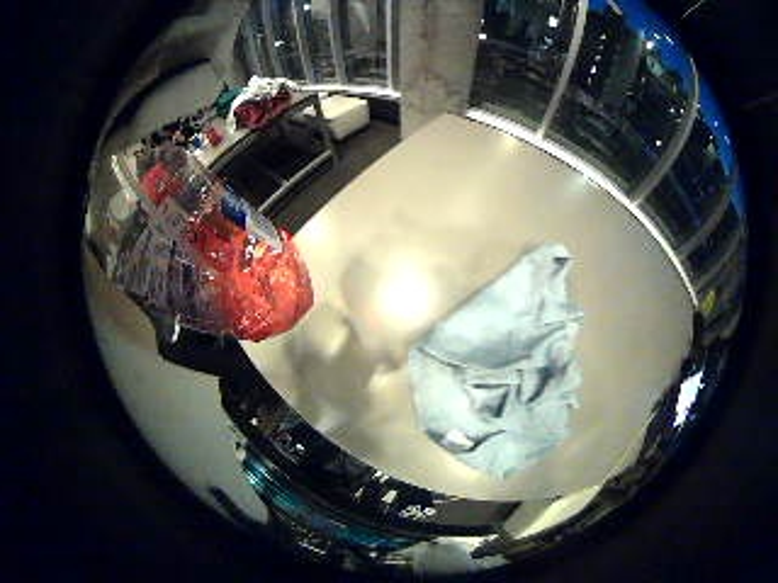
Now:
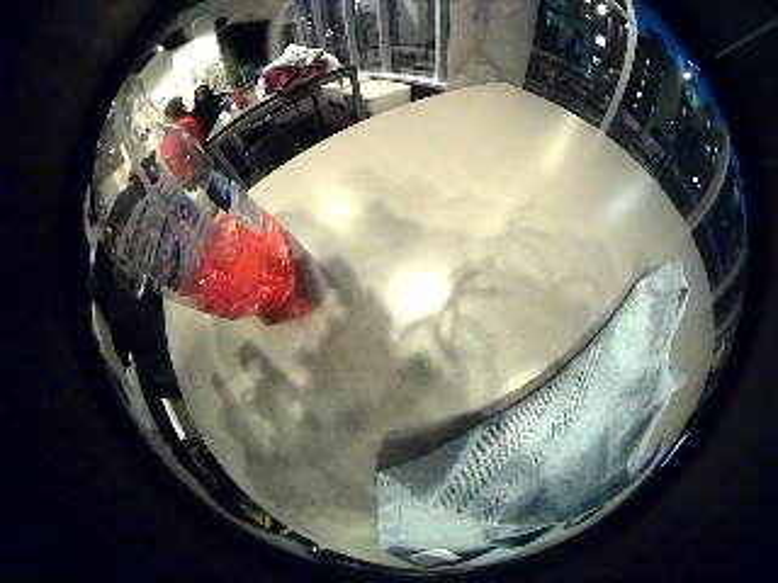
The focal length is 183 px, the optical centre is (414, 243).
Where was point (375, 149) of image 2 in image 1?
[368, 207]
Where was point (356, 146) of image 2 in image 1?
[356, 205]
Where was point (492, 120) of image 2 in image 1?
[434, 168]
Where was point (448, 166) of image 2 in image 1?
[409, 214]
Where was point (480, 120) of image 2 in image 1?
[426, 171]
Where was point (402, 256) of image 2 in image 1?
[396, 264]
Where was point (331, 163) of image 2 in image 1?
[346, 219]
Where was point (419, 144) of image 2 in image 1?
[392, 201]
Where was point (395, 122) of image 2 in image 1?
[374, 182]
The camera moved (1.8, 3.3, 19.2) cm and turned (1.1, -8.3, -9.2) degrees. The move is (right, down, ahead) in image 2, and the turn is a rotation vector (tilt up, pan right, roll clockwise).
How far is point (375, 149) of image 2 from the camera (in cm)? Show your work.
In image 1: (368, 207)
Lens distortion: too large to triangulate
Estimated depth ≈ 20.6 cm
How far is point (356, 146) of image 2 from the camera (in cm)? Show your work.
In image 1: (356, 205)
Lens distortion: too large to triangulate
Estimated depth ≈ 21.1 cm
